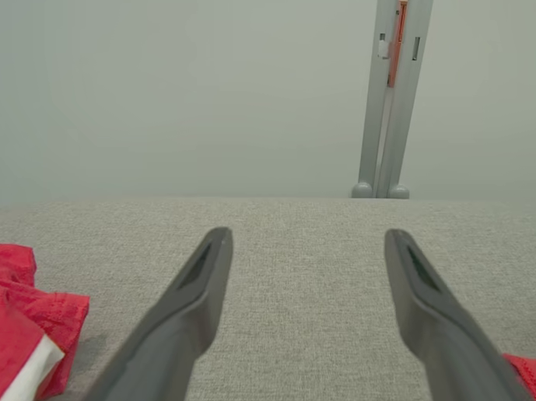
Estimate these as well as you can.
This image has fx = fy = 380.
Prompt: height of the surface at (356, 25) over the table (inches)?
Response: It's 5.7 in up.

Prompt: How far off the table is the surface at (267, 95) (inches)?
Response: Its height is 1.4 in.

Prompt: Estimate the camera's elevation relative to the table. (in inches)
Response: It's 7.1 in up.

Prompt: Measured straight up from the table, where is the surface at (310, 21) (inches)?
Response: Its height is 5.8 in.

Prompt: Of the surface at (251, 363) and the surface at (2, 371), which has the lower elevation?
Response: It's the surface at (251, 363).

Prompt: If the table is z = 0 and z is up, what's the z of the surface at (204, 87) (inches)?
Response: Its height is 1.8 in.

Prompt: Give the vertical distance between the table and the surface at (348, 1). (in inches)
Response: Its height is 6.9 in.

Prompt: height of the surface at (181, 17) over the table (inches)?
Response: It's 5.9 in up.

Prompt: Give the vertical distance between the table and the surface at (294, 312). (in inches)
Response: It's 0.0 in up.

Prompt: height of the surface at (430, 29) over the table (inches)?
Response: Its height is 5.6 in.

